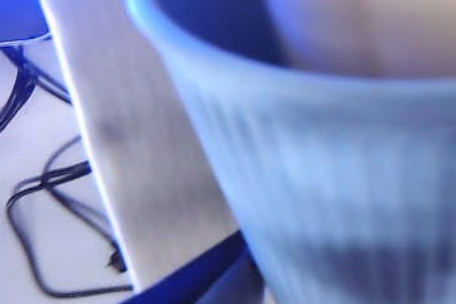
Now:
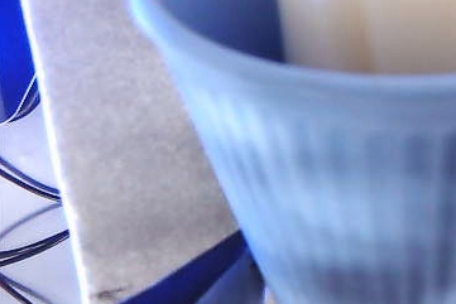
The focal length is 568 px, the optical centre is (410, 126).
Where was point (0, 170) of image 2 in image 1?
[44, 86]
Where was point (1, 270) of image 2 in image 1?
[58, 188]
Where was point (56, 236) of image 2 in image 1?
hidden
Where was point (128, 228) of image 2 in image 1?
[123, 42]
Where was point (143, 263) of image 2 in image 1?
[147, 88]
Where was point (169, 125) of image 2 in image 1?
out of view
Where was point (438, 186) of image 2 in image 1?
moved
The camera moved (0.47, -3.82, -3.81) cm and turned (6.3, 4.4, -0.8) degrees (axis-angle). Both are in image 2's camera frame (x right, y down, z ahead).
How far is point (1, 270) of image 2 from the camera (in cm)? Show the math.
Match in image 1: (58, 188)
Lens distortion: small
Without the rotation = (58, 188) rotated by (-6.3, -4.4, 0.8) degrees = (-14, 252)
Shift in y = 252 − 270 = -18 px
Pixels from centre = 252 − 126 = 126 px
Depth = (focal length × move down − pixels from centre × move ahead) ÷ shift = (568 × (-3.82) − 126 × (-3.81)) ÷ (-18) = (-2169.76 − (-480.06)) ÷ (-18) = -1689.7 ÷ (-18) = 93.9 cm
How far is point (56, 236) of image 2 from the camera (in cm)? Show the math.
Match in image 1: hidden, so can't triangulate
Depth by eye ≈ 94.1 cm
